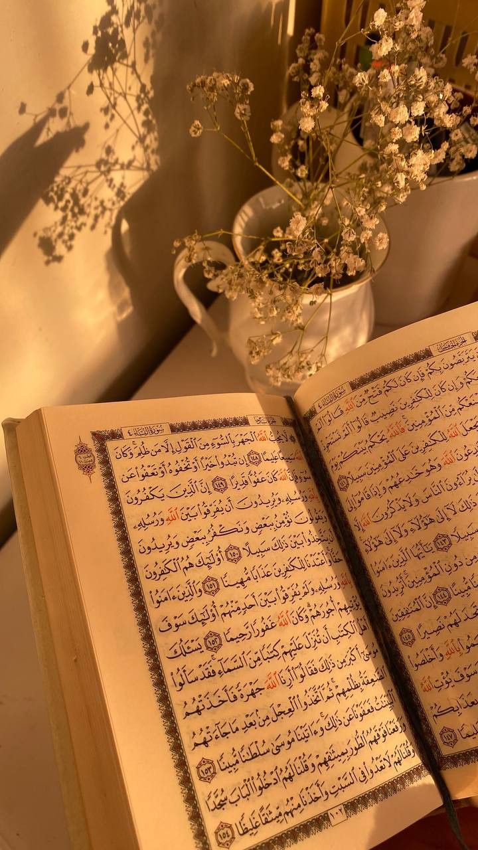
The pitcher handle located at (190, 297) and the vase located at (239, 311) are 3cm apart.
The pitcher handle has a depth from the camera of 51cm.
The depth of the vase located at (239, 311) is 51cm.
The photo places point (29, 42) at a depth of 39cm.
